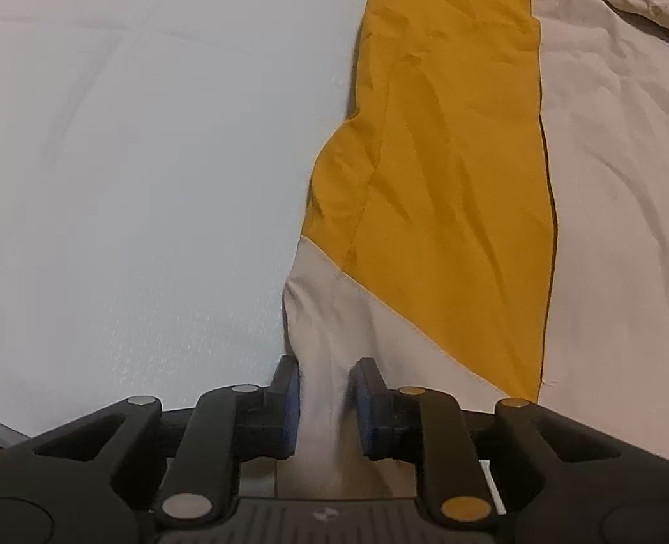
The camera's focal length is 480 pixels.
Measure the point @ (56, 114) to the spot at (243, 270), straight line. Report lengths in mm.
126
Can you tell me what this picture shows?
A dark two-fingered gripper is positioned at the edge of a beige and mustard-yellow piece of fabric, which looks like a garment, lying on a plain pale surface.
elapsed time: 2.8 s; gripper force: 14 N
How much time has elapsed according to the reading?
The elapsed time is 2.8 s.
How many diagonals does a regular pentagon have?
A regular pentagon has five diagonals.
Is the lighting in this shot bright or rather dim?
The lighting is rather dim and soft, though the main shapes are still easy to make out.
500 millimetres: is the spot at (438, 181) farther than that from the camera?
No.
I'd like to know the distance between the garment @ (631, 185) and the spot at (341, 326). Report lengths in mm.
188
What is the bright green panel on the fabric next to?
The panel is actually mustard yellow, not green, and it sits next to pale beige fabric.
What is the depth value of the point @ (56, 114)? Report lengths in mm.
194
